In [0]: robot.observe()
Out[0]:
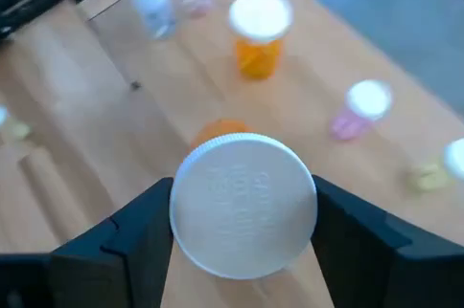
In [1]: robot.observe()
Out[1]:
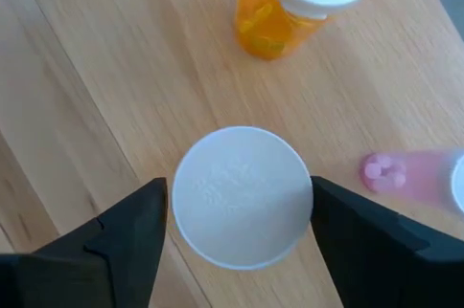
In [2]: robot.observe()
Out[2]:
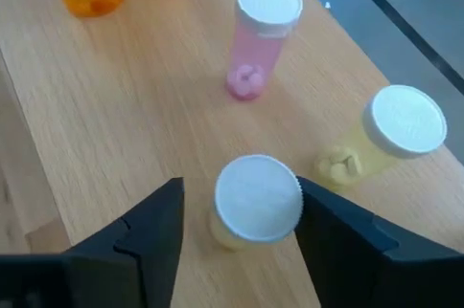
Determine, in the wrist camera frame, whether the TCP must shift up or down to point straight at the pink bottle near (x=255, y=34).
It's up.
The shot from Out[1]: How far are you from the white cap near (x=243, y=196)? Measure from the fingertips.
Around 1.3 inches to the white cap near (x=243, y=196).
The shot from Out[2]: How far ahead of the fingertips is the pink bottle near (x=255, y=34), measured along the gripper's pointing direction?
Approximately 1.4 inches.
